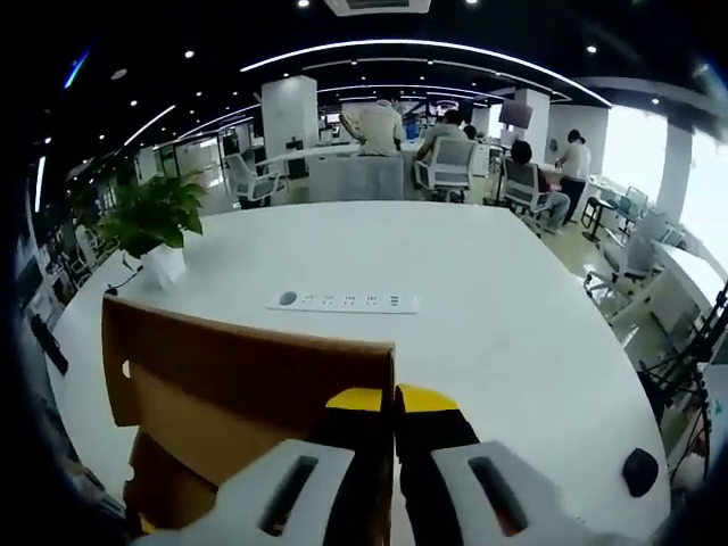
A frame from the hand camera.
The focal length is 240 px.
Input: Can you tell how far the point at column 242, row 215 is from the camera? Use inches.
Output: 35.1in.
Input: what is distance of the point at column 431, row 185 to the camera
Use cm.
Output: 210.7cm.
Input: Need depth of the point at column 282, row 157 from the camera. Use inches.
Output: 110.6in.
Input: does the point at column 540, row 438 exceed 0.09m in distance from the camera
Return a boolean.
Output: True
